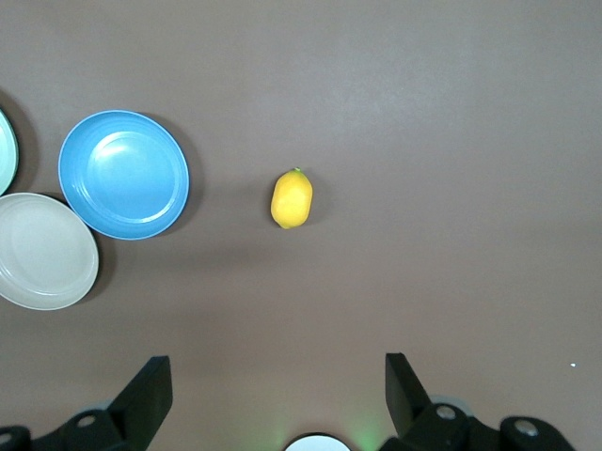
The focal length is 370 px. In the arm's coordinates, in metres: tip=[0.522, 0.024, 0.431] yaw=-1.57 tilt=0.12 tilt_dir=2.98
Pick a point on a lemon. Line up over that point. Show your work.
Lemon: at (293, 199)
Going straight down, the gripper lands at: (297, 209)
Error right in the picture ≈ -0.007 m
Error up in the picture ≈ 0.015 m
Picture right, in the arm's axes = (cos(yaw), sin(yaw)) = (cos(-1.57), sin(-1.57)) = (0.001, -1.000)
Picture up, in the arm's axes = (-sin(yaw), cos(yaw)) = (1.000, 0.001)
Move = error right * picture right + error up * picture up = -0.007 * (0.001, -1.000) + 0.015 * (1.000, 0.001) = (0.015, 0.007) m
Goal = tip + move = (0.522, 0.024) + (0.015, 0.007) = (0.537, 0.031) m
Length of the move = sqrt(0.015^2 + 0.007^2) = 0.017 m
Lined up before the move (within 0.02 m)? 0.017 < 0.02, so yes
